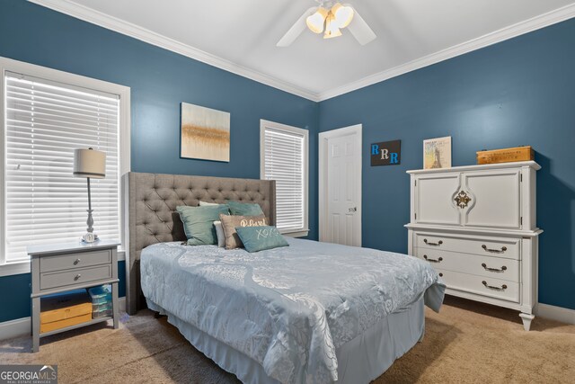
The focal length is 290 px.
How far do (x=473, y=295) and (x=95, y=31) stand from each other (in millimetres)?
4382

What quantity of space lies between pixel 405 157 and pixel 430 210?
947 mm

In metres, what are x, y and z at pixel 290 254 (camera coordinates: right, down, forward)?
(0.03, 0.51, 2.29)

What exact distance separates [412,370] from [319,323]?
1.12 m

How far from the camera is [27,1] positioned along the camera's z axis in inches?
93.3

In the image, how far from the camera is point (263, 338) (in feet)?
4.31

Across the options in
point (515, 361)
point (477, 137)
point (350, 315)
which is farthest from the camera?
point (477, 137)

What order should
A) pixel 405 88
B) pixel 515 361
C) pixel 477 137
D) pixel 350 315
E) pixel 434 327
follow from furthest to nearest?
pixel 405 88, pixel 477 137, pixel 434 327, pixel 515 361, pixel 350 315

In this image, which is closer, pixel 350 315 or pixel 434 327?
pixel 350 315

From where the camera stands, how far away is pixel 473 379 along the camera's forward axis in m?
1.79

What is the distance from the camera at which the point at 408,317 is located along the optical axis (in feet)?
6.76

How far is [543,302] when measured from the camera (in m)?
2.79

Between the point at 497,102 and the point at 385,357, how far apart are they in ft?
9.40

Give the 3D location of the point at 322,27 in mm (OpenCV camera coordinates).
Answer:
(265, -1260, 2189)

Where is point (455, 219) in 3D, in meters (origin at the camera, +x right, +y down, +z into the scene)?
(1.72, 0.28, 2.92)

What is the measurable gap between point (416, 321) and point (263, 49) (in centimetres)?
315

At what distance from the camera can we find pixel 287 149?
4.49m

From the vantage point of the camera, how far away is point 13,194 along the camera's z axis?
7.67ft

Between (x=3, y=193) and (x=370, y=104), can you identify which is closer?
(x=3, y=193)

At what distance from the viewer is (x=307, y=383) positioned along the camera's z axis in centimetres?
117

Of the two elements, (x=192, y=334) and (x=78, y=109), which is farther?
(x=78, y=109)

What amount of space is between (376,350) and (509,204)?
6.33 ft

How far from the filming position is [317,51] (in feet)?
11.1
